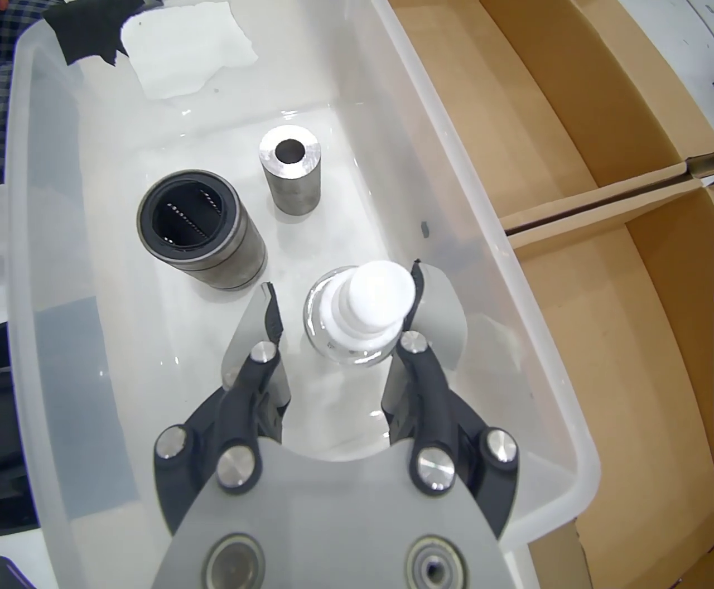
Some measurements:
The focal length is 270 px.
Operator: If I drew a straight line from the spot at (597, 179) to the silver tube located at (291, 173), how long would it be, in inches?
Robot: About 11.1 inches.
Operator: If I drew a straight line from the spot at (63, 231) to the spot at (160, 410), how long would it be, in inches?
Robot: About 6.1 inches.
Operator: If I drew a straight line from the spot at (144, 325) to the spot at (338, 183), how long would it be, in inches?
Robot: About 7.0 inches.
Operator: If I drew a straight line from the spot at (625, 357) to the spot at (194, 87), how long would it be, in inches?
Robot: About 15.6 inches.
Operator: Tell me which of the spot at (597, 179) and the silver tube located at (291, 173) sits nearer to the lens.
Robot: The silver tube located at (291, 173) is nearer.
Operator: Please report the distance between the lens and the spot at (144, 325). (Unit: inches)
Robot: It's 7.2 inches away.
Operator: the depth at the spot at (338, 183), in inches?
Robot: It's roughly 8.6 inches from the lens.
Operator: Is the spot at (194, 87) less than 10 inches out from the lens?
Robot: yes
